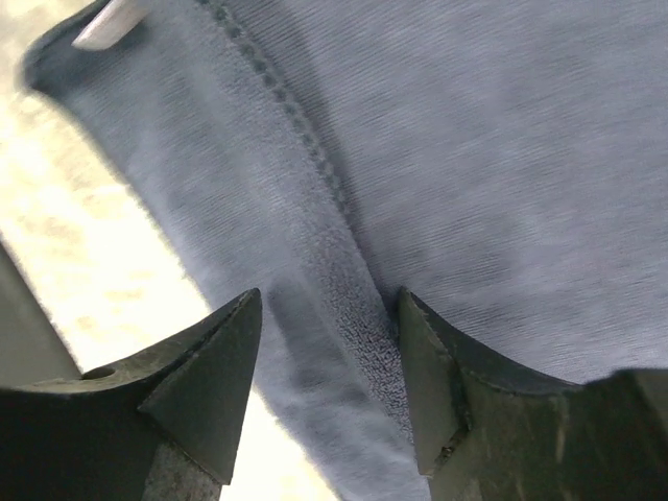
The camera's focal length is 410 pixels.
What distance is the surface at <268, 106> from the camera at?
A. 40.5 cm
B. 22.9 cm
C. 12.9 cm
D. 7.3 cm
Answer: C.
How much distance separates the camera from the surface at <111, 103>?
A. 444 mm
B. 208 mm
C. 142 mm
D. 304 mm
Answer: C.
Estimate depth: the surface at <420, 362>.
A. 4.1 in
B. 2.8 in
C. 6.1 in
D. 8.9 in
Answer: A.
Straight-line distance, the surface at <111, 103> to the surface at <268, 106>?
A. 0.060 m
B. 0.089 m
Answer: A.
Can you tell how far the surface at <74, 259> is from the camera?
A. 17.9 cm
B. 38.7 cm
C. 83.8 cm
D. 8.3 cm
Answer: A.
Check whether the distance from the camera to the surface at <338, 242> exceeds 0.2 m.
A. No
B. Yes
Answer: A.
